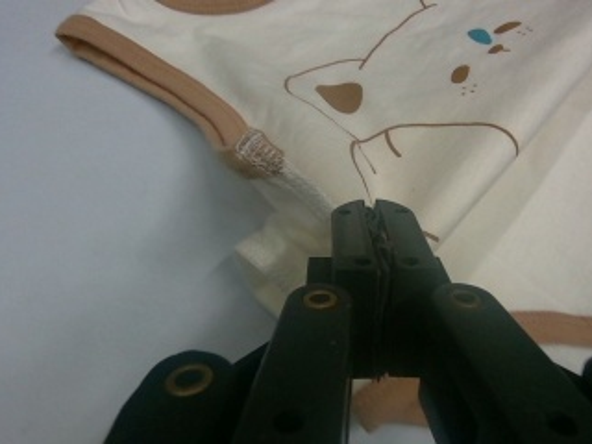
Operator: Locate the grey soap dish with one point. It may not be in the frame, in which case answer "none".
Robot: none
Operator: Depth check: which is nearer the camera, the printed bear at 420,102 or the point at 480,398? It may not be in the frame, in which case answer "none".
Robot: point at 480,398
